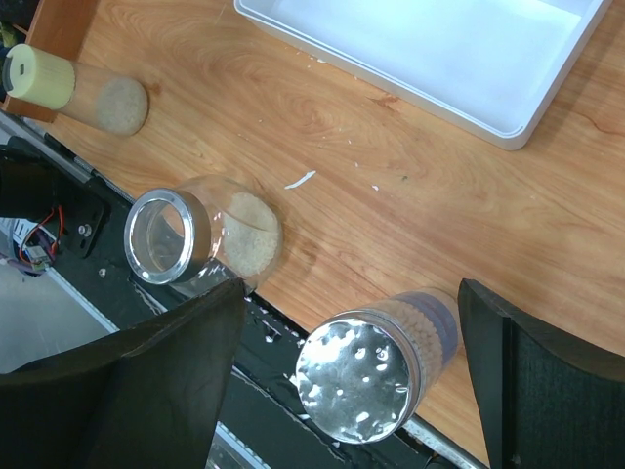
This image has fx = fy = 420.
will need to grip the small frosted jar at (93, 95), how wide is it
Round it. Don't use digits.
five centimetres
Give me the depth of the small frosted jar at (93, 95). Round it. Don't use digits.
forty centimetres
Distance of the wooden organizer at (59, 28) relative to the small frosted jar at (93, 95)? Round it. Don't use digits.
fifteen centimetres
